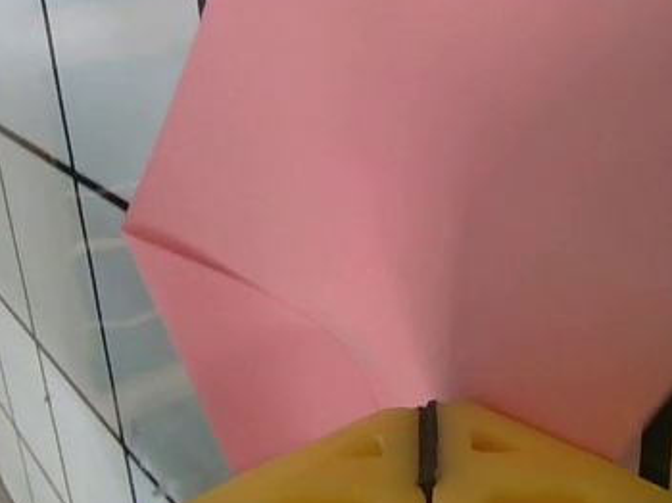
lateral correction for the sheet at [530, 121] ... Right
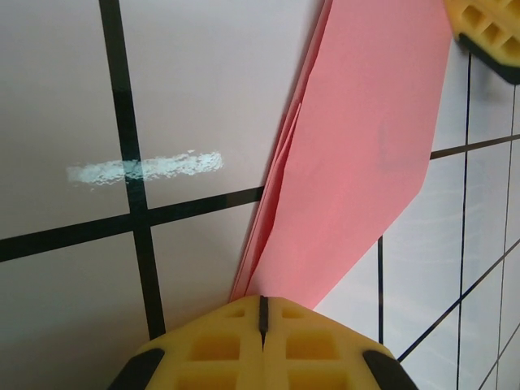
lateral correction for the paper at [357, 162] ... Right
